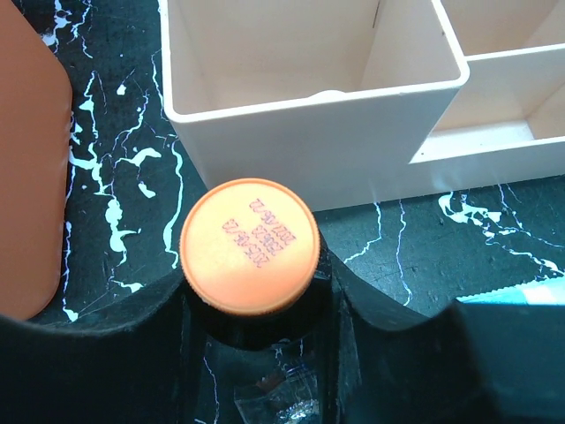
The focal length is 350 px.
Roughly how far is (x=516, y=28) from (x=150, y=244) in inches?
7.93

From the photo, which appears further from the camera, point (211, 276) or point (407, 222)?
point (407, 222)

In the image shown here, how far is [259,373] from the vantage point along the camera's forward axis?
0.150 metres

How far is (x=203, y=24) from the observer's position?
0.133m

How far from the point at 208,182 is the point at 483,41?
0.479ft

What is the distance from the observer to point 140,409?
0.227 ft

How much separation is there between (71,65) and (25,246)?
12.5 cm

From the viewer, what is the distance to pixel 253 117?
0.307ft

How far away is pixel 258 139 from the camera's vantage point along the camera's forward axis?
0.104m

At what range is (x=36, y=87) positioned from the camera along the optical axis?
161 millimetres

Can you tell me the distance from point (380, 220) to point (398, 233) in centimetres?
1.1

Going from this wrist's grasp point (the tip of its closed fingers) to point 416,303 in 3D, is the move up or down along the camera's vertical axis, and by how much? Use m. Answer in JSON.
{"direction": "down", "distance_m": 0.024}

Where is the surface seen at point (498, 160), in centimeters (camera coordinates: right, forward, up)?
(9.3, 14.8, 2.4)

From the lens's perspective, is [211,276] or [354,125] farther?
[354,125]

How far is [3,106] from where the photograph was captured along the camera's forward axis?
0.446 feet

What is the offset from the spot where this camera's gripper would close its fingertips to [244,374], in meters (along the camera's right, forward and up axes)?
(-0.009, 0.001, -0.053)

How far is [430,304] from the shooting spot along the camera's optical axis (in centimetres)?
16.0

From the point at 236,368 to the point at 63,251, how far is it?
0.103 meters

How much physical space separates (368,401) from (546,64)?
14.9 centimetres

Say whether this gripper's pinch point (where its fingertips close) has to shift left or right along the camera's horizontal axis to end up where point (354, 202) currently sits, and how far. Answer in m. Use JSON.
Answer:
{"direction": "right", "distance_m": 0.043}

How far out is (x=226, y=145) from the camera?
10.5 cm

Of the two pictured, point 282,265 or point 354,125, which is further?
point 354,125

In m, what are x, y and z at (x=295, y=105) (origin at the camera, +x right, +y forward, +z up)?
(0.003, 0.092, 0.029)

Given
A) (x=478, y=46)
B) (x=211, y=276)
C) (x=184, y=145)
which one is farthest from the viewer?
(x=478, y=46)

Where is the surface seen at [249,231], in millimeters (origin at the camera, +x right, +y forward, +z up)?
(-8, 83, -4)

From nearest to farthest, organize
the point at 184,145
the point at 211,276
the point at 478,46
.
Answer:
the point at 211,276 → the point at 184,145 → the point at 478,46

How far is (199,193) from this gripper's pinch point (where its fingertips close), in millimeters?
54
